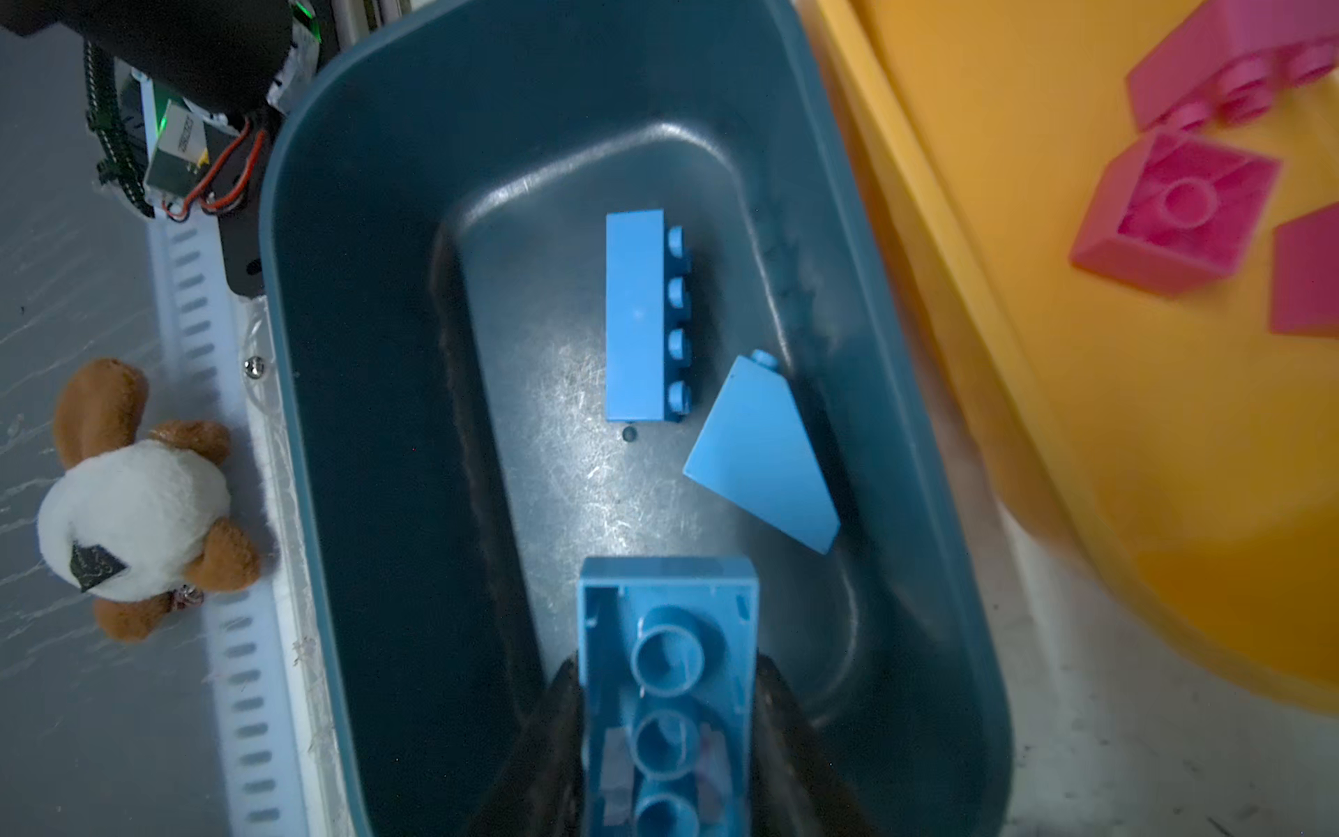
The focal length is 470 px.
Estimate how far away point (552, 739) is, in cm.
7.1
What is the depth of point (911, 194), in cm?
10.6
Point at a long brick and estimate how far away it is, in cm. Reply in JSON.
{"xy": [637, 311], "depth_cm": 15.0}
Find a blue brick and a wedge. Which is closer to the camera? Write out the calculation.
Blue brick: pixel (667, 601), depth ≈ 8.4 cm
Wedge: pixel (761, 464), depth ≈ 14.0 cm
Compare the depths: 8.4 < 14.0
Answer: blue brick
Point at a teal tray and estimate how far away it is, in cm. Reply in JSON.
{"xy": [348, 434], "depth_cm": 14.8}
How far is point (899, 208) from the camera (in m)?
0.118
